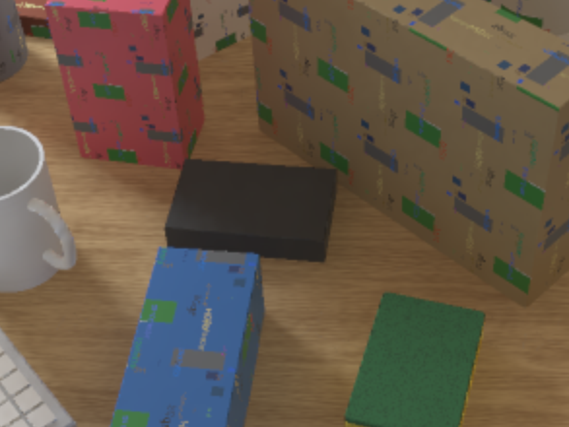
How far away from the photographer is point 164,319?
0.787m

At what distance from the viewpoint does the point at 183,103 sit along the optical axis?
37.42 inches

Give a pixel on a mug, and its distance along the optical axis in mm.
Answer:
(10, 224), 845 mm

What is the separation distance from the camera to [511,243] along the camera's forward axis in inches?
32.84

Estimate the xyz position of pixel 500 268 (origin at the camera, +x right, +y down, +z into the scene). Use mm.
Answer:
(158, 41, 862)

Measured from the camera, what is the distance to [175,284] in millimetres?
807

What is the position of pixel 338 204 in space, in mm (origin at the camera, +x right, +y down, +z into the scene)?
(44, -7, 948)

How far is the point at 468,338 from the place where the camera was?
2.657ft

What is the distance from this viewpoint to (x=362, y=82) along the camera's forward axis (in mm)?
859

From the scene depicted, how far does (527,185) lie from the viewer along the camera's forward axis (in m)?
0.785

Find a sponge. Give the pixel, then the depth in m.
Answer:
[414, 379], 0.788 m

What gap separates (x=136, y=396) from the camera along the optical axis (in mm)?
744
